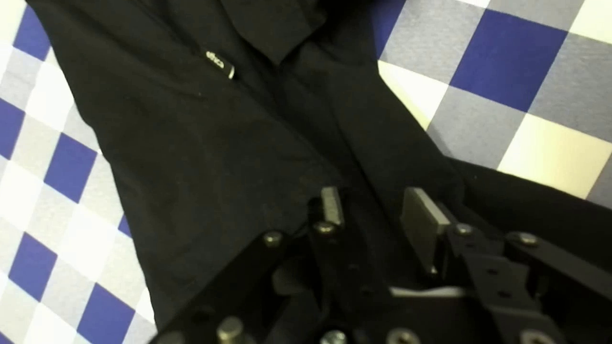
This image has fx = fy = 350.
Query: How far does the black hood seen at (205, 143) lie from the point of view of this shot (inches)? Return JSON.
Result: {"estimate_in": 8.5}
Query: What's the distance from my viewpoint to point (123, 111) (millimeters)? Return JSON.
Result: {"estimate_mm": 238}
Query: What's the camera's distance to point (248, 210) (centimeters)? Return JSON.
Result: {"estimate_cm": 20.7}
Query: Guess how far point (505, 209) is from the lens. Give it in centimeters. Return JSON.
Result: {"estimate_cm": 17.6}
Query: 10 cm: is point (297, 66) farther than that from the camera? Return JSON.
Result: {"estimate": true}
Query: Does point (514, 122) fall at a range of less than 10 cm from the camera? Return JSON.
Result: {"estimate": false}
